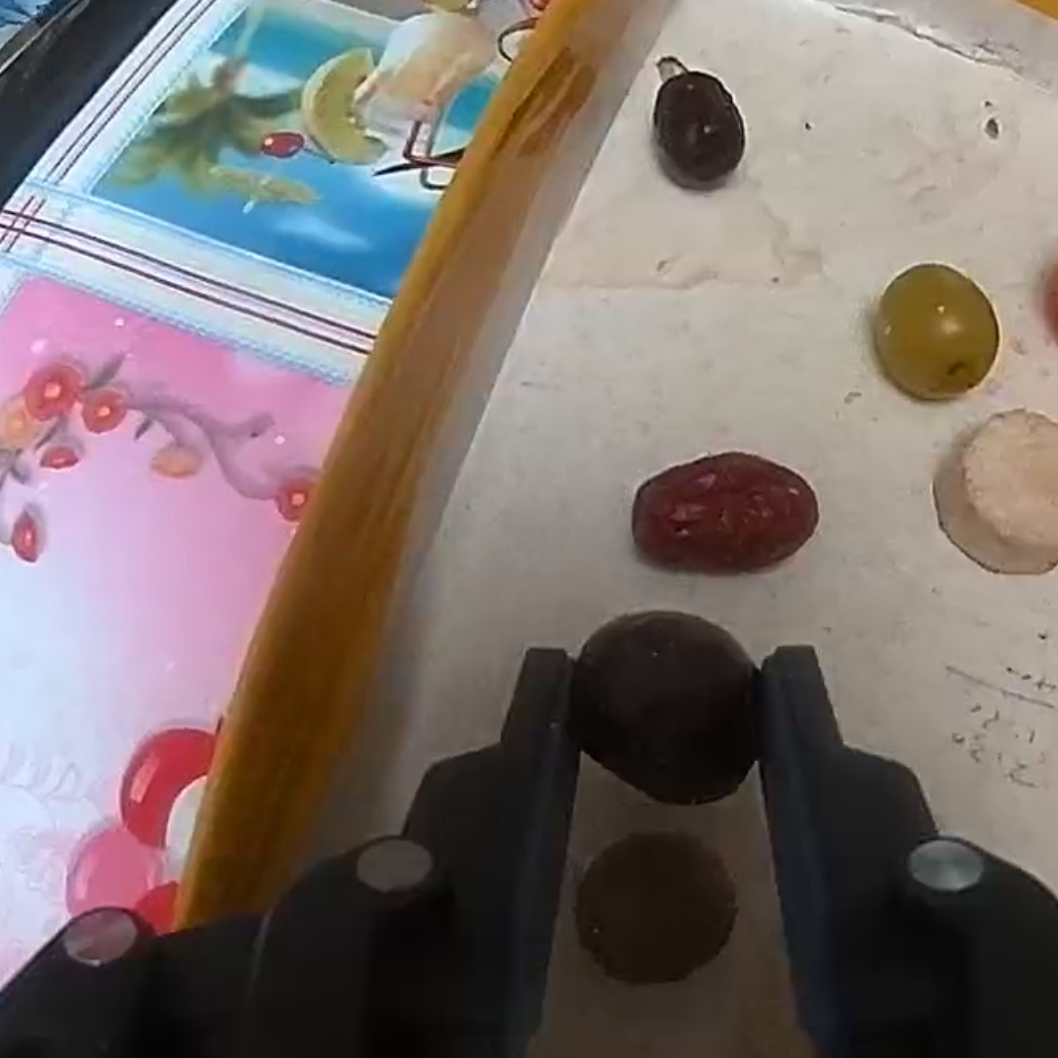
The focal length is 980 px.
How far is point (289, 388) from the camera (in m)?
0.166
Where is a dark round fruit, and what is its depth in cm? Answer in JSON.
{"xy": [664, 690], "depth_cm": 10.8}
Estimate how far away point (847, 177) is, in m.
0.214
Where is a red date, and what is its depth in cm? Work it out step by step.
Position in the image: (726, 510)
Opposite edges: (633, 512), (818, 512)
Size in the image = 818 - 633 = 185 px
Physical size ≈ 3.0 cm
Depth = focal length * physical size / size in the image = 980 * 3.0 / 185 = 15.9 cm
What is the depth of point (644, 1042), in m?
0.119
